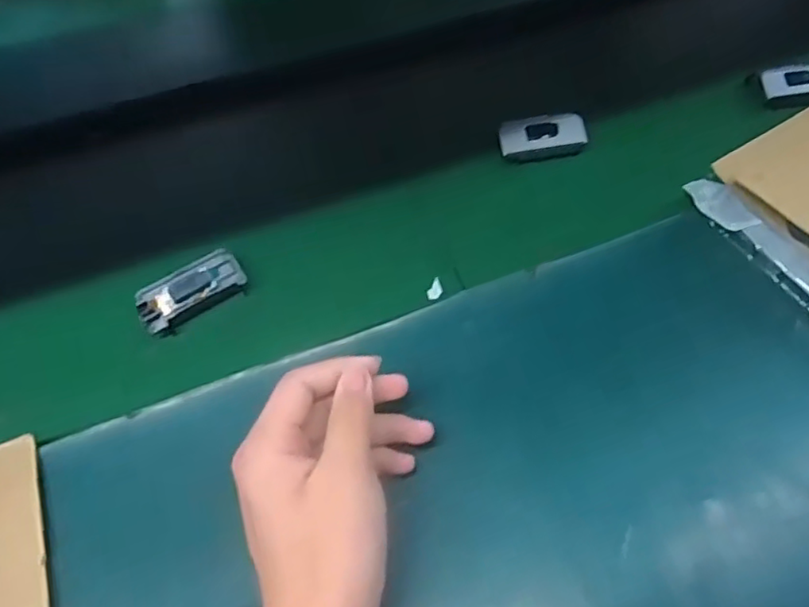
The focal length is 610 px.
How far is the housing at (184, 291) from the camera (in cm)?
43.8
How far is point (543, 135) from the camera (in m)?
0.521
